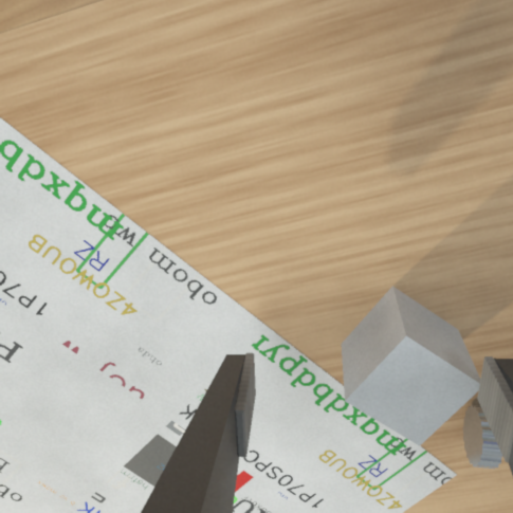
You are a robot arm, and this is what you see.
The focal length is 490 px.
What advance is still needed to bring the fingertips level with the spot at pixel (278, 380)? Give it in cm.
3.0 cm.
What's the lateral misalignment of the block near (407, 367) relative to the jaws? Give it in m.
Right: 0.011 m.
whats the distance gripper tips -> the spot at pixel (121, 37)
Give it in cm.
11.4 cm.
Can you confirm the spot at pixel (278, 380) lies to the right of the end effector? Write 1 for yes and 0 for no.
0
